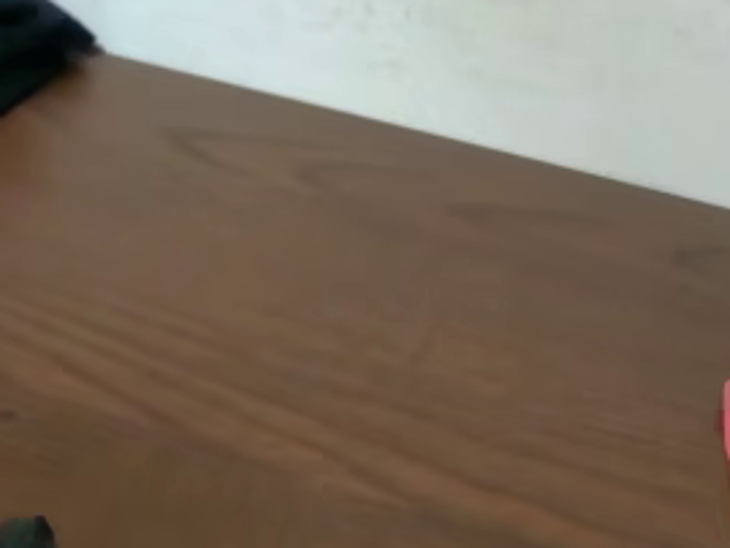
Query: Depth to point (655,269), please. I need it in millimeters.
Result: Around 500 millimeters
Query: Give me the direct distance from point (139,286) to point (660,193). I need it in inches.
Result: Around 13.8 inches
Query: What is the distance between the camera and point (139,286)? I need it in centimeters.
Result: Around 44.4 centimeters
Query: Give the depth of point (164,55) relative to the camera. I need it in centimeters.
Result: Around 69.4 centimeters
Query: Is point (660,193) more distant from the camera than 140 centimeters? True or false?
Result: False
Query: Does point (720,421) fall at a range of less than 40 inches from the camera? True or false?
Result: True
